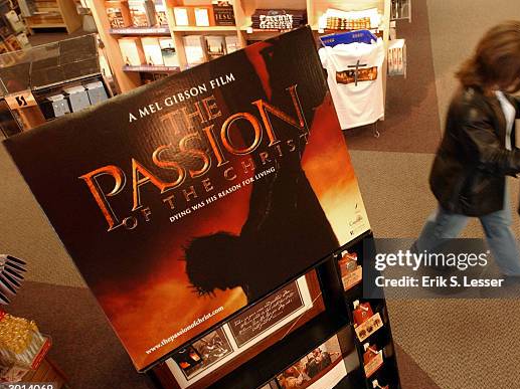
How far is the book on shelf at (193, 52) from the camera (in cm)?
437.9
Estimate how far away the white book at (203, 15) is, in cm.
410.5
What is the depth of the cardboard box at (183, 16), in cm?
414.1
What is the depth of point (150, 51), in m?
4.477
